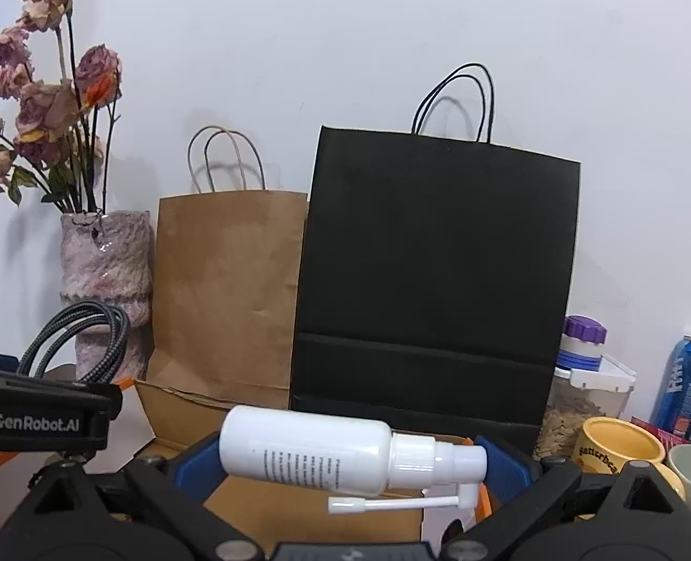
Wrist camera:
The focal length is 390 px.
The distance from the camera to point (394, 387) is 37 centimeters.
Between point (44, 268) and point (673, 473), the one closer to the camera is point (673, 473).
Looking through the camera, point (55, 325) is about 21 centimeters away.
